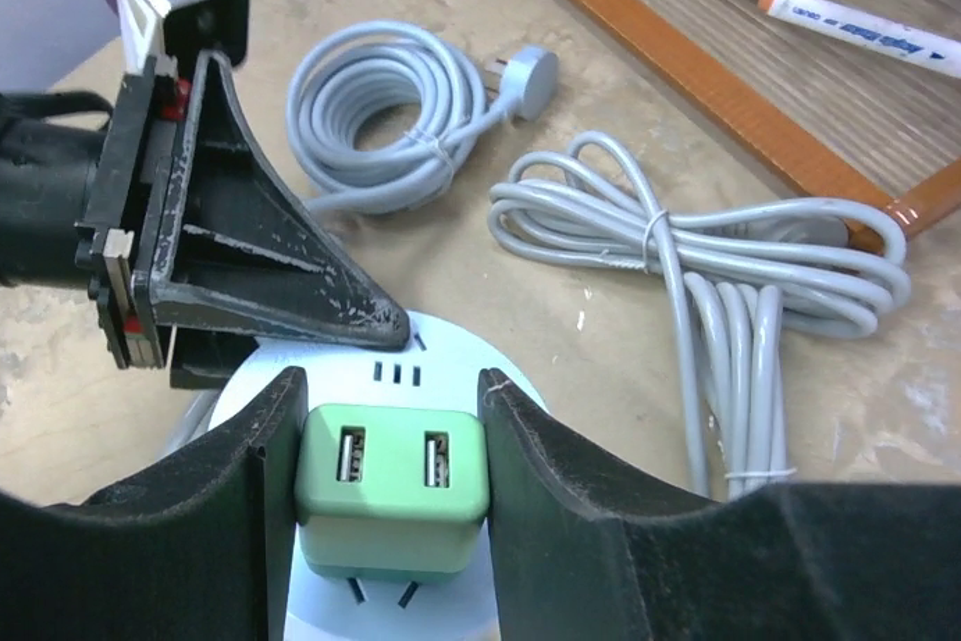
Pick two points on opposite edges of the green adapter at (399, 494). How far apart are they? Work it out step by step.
Physical size ~ 3.6 cm
Endpoints: (295, 488), (489, 500)
Size in pixels = sqrt((489 - 295)**2 + (500 - 488)**2) = 194 px
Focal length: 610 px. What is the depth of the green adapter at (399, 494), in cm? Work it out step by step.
Distance from the camera = focal length * physical size / size in pixels = 610 * 3.6 / 194 = 11.3 cm
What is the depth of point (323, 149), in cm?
32.4
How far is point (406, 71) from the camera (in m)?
0.331
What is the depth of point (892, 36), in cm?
26.4
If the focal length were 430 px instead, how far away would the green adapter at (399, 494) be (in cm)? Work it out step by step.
Distance from the camera = focal length * physical size / size in pixels = 430 * 3.6 / 194 = 8.0 cm
